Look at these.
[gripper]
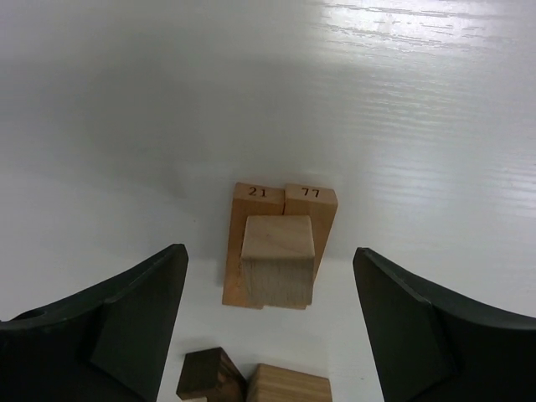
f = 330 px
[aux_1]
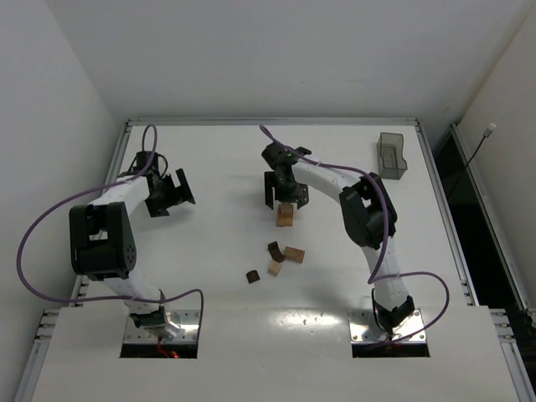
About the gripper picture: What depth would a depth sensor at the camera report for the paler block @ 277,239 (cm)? 14.0 cm
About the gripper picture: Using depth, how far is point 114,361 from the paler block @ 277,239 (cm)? 7.6 cm
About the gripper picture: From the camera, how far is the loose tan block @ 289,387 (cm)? 23.7 cm
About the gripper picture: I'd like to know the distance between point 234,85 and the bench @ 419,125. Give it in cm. 8.3 cm
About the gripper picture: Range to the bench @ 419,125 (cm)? 14.5 cm
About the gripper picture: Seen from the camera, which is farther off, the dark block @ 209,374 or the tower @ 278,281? the dark block
